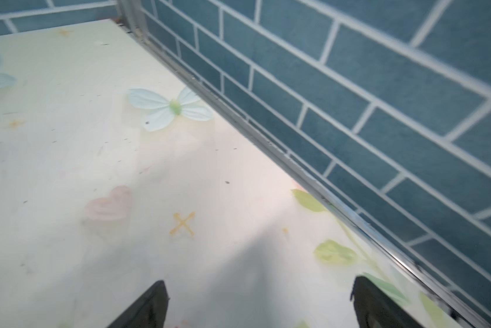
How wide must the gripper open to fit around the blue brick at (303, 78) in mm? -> It measures about 32 mm.
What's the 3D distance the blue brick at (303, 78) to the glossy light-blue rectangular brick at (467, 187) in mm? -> It comes to 180 mm.
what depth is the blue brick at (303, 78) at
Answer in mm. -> I'd estimate 226 mm.
